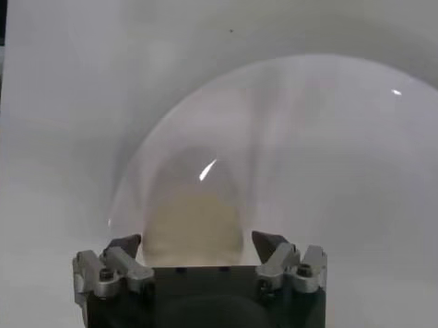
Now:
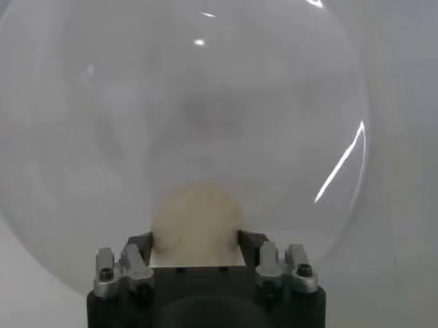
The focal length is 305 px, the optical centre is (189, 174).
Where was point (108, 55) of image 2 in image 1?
[245, 173]
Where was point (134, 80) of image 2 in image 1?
[264, 204]
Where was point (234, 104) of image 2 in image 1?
[361, 256]
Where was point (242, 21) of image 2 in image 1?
[400, 171]
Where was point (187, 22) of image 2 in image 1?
[338, 158]
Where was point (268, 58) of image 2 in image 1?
[417, 219]
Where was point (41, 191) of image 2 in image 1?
hidden
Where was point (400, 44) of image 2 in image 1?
out of view
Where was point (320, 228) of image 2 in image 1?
out of view
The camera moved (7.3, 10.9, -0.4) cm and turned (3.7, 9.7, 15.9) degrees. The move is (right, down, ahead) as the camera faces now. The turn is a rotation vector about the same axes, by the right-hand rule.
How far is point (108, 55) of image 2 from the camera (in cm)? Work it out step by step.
Same point in image 1: (245, 173)
Lens distortion: small
Without the rotation = (245, 173) rotated by (-3.7, -9.7, -15.9) degrees = (194, 184)
Shift in y = 184 − 55 = 129 px
Pixels from centre = 184 − 174 = 10 px
Depth = (focal length × move down − pixels from centre × move ahead) / shift = (305 × 10.9 − 10 × (-0.4)) / 129 = (3324.5 − (-4)) / 129 = 3328.5 / 129 = 25.8 cm
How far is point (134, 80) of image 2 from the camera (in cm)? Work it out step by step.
Same point in image 1: (264, 204)
Lens distortion: small
Without the rotation = (264, 204) rotated by (-3.7, -9.7, -15.9) degrees = (220, 208)
Shift in y = 208 − 80 = 128 px
Pixels from centre = 208 − 174 = 34 px
Depth = (focal length × move down − pixels from centre × move ahead) / shift = (305 × 10.9 − 34 × (-0.4)) / 128 = (3324.5 − (-13.6)) / 128 = 3338.1 / 128 = 26.1 cm
